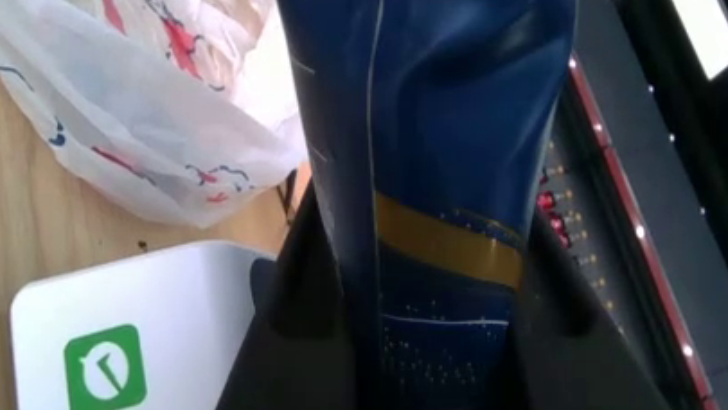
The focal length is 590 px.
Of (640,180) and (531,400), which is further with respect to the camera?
(640,180)

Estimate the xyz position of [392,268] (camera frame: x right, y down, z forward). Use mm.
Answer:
(3, 7, 67)

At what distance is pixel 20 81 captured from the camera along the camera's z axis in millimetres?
162

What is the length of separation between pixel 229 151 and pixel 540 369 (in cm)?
19.8

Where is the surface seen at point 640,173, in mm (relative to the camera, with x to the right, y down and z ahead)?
(849, -97, 1823)

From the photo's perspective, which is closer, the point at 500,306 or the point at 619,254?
the point at 500,306

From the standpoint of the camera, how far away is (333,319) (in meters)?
0.081

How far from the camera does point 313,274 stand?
87 millimetres

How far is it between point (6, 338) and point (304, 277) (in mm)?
99

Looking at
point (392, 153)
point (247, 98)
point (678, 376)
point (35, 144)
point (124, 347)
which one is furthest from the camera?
point (678, 376)

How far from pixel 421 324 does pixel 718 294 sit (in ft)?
6.568

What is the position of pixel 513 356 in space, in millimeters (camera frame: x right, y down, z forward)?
(19, 20, 78)

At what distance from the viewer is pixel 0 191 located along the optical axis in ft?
0.521

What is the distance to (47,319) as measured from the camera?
141 millimetres

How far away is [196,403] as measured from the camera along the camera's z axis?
0.443 feet

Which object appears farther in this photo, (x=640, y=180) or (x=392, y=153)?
(x=640, y=180)

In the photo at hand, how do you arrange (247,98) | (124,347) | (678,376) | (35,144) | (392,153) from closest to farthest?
(392,153)
(124,347)
(35,144)
(247,98)
(678,376)

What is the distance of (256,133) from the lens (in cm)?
26.3

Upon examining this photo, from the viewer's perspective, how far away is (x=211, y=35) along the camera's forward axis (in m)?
0.379

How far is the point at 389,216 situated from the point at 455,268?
1.0 cm

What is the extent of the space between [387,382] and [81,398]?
0.294 feet

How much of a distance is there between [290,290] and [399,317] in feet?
0.065

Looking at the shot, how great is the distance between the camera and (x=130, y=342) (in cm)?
13.9
